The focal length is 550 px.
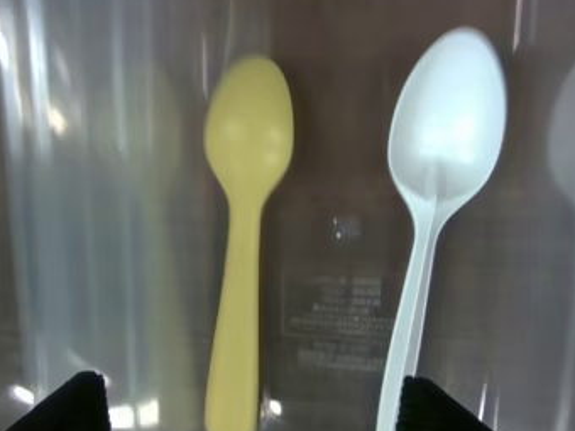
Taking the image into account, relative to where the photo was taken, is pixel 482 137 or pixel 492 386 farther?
pixel 492 386

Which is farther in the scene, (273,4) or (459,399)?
(459,399)

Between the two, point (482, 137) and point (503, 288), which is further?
point (503, 288)

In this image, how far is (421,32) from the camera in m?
0.196

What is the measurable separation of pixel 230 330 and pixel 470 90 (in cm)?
12.8

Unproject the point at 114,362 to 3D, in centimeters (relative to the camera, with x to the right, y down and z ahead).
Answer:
(-7.9, 6.6, 24.5)

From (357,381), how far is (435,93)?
118mm

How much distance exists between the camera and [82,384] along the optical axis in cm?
8.5

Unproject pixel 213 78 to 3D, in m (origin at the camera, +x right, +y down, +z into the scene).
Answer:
(-0.029, -0.053, 0.210)

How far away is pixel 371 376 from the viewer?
226mm

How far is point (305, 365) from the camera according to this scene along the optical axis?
9.04 inches

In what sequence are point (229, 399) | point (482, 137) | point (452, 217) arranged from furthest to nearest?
1. point (229, 399)
2. point (452, 217)
3. point (482, 137)

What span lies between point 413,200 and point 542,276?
5.6 centimetres

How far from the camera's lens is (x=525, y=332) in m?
0.214

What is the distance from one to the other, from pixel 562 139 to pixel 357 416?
133 mm

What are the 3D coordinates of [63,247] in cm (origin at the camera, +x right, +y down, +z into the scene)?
(-9.9, 1.4, 23.7)

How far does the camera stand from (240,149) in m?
0.199

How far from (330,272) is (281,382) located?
0.053m

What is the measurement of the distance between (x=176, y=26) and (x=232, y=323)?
4.72 inches

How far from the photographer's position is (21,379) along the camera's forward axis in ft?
0.838

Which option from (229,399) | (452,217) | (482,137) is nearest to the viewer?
(482,137)

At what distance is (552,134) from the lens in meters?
0.197

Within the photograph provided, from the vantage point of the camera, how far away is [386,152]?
0.677 ft
